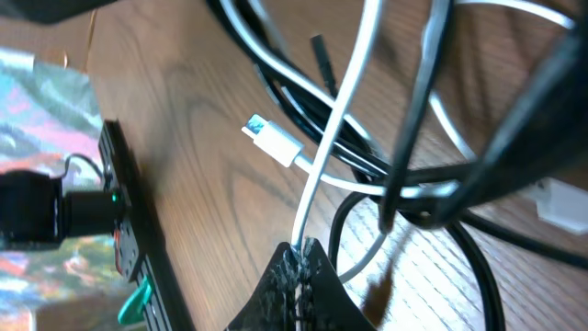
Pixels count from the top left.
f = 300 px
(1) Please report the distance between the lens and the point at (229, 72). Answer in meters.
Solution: 0.284m
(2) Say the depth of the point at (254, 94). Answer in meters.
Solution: 0.254m
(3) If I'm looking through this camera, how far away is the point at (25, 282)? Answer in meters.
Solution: 1.174m
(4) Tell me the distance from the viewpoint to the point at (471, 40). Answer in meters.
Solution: 0.137m
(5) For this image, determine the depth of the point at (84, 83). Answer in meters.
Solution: 0.806m
